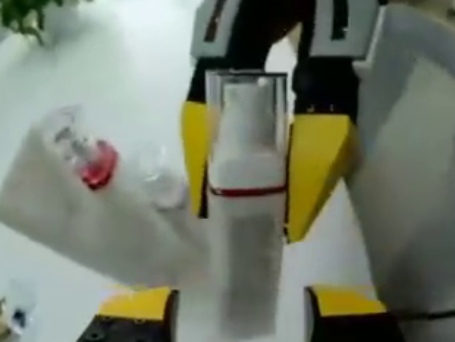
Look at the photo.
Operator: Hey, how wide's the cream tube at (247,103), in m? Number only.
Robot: 0.028
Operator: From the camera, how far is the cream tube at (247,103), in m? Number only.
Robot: 0.109
